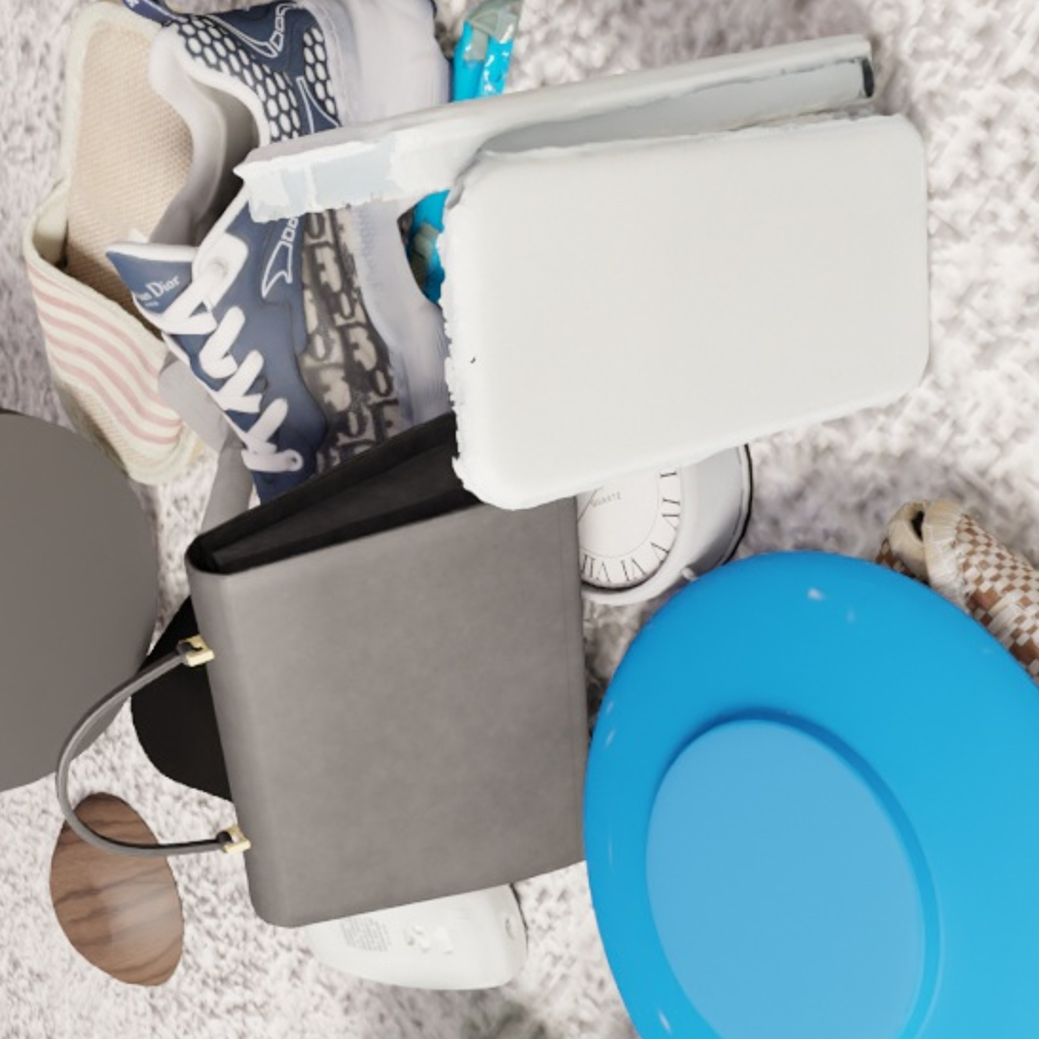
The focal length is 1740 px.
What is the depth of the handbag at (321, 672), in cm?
65.1
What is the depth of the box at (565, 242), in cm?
52.4
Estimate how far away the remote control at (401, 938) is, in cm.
79.4
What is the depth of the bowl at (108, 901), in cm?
102.4
